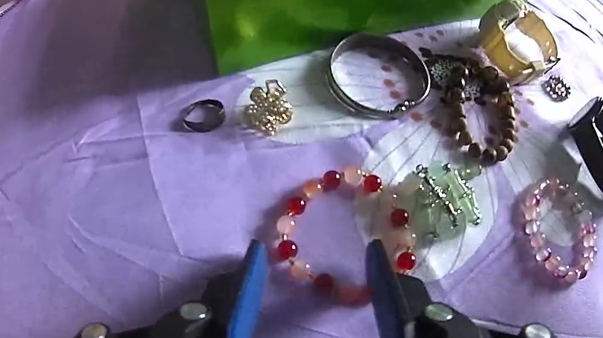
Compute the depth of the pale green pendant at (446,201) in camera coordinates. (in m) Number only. 0.139
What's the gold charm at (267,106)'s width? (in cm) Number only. 2.5
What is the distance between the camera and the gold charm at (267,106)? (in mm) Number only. 158
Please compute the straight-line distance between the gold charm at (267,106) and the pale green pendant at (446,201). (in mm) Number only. 93
